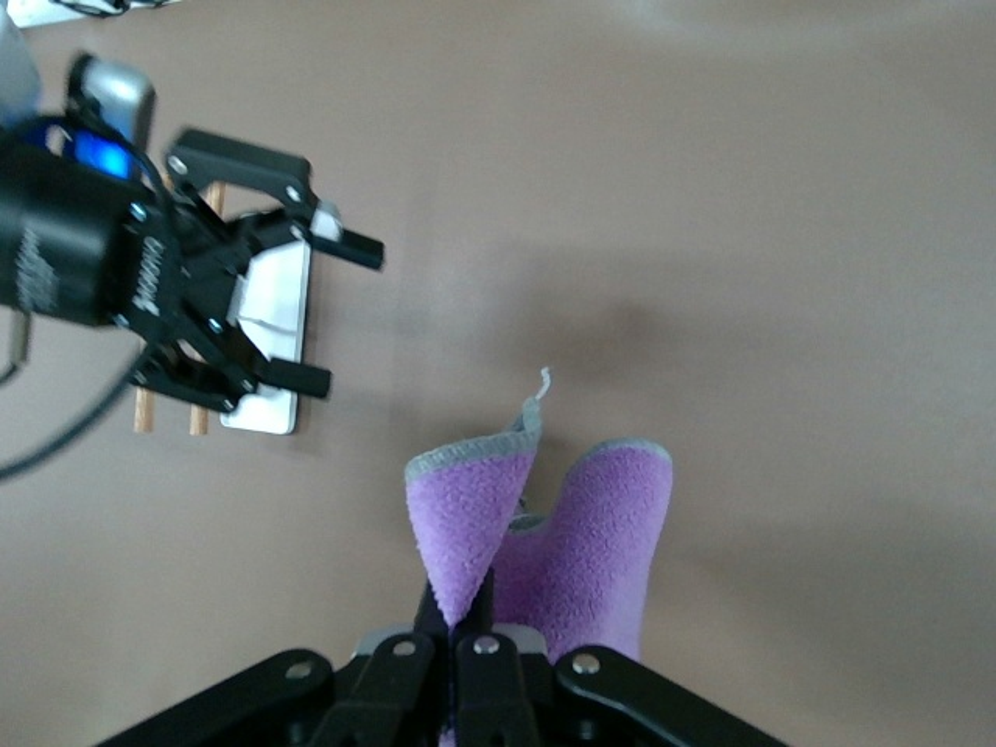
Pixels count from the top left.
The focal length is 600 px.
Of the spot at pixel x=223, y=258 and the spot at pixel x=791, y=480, the spot at pixel x=791, y=480 is lower.
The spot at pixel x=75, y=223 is 0.314 m above the work surface.
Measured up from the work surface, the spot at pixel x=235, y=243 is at 0.253 m.
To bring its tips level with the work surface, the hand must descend 0.326 m.
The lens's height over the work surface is 0.472 m.
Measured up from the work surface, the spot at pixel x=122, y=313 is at 0.283 m.
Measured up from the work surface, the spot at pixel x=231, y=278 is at 0.247 m.
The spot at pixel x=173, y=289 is 0.269 m above the work surface.
